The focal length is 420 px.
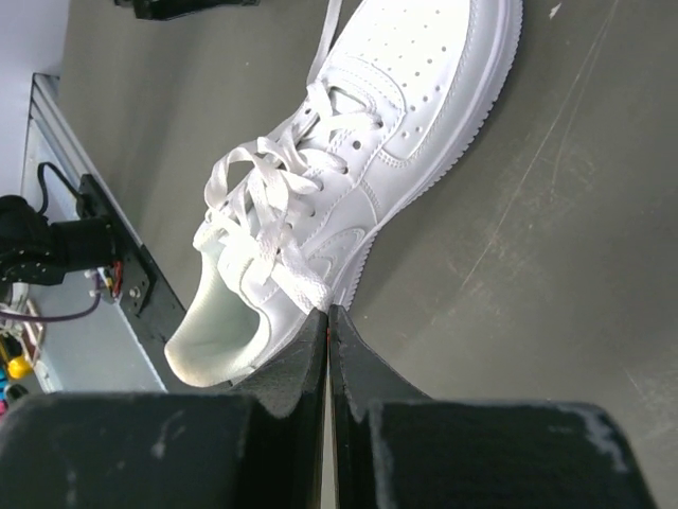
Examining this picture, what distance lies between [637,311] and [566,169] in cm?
7.7

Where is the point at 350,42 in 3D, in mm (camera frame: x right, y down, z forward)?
(6, -109, 208)

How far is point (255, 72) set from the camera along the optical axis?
332 millimetres

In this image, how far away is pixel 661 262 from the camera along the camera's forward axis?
0.190 m

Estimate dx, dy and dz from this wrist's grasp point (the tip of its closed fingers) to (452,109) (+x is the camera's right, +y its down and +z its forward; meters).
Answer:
(0.058, -0.091, 0.047)

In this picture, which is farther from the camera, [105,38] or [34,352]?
[34,352]

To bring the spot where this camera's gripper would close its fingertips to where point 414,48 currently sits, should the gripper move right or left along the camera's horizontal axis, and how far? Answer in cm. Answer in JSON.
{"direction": "right", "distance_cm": 3.8}

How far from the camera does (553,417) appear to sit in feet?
0.107

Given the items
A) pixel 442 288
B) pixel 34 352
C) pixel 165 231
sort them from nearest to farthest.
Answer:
pixel 442 288 → pixel 165 231 → pixel 34 352

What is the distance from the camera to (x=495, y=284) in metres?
0.240

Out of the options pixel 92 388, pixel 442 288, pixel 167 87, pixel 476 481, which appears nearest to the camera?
pixel 476 481

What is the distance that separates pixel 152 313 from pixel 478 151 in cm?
43.0

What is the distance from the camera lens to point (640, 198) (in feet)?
0.625

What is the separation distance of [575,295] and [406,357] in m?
0.117

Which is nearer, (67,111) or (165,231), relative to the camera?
(165,231)

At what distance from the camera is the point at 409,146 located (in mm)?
201

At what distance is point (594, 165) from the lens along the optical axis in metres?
0.200

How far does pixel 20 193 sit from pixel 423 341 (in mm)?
809

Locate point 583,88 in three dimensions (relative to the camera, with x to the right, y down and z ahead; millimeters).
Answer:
(117, -81, 197)

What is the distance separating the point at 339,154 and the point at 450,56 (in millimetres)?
65

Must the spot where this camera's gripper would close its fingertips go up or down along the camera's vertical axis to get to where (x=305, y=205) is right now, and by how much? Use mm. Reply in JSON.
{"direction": "up", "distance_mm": 46}

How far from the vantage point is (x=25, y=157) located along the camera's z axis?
70.2 cm

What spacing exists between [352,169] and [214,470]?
0.179 metres

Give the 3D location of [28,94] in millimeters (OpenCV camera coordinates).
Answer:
(-483, -253, 637)

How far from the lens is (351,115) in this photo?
7.58 inches

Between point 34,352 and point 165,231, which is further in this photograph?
point 34,352

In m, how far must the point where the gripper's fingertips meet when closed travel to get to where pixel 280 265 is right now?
0.059
